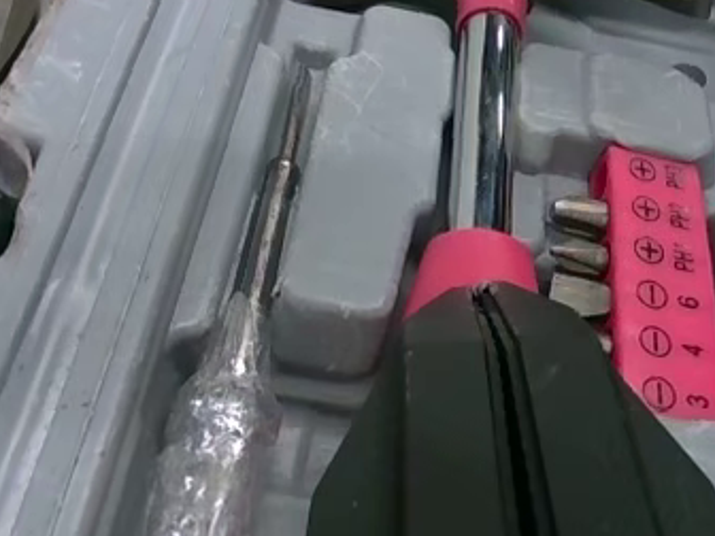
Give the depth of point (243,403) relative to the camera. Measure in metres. 0.109 metres
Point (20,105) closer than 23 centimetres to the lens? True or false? true
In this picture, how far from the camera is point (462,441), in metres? 0.066 metres
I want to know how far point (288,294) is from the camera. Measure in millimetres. 116 millimetres
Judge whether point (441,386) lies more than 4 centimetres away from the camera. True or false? true
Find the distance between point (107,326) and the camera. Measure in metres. 0.111 metres
